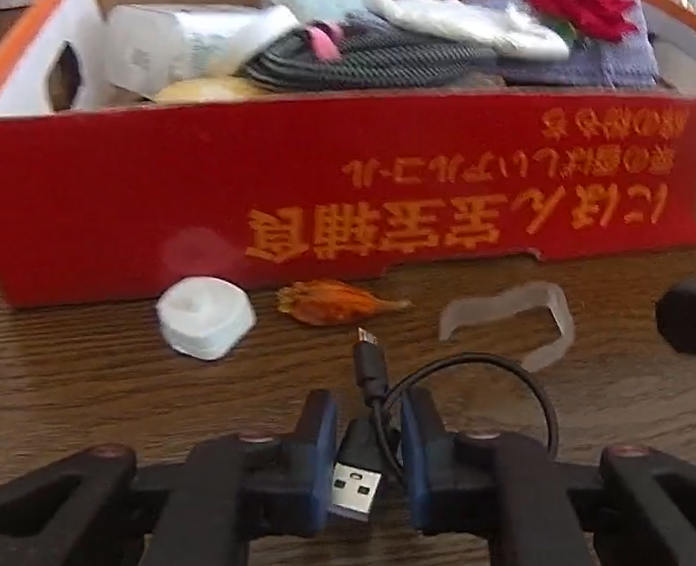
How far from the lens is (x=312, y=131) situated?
0.19 meters

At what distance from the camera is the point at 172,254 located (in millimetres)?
209

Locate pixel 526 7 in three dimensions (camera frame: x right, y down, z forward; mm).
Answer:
(74, -114, 259)

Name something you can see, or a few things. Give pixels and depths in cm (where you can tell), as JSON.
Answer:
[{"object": "short black USB cable", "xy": [374, 454]}, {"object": "red box", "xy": [374, 176], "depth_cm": 20.3}]

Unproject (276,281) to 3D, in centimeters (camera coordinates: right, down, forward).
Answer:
(-2.4, 0.0, 22.4)

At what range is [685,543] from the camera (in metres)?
0.07

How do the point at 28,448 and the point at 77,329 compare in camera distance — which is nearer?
the point at 28,448

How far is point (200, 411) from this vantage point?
0.19 metres

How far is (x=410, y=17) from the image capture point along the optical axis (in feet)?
0.88

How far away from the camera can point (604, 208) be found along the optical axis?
231mm

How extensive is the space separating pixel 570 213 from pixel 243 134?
4.63 inches

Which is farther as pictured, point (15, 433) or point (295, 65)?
point (295, 65)

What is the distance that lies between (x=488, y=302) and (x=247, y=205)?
3.31 inches

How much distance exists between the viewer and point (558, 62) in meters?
0.27

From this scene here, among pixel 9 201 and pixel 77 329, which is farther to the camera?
pixel 77 329

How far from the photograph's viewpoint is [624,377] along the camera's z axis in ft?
0.66

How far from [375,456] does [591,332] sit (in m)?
0.10

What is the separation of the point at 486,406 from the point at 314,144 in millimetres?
90
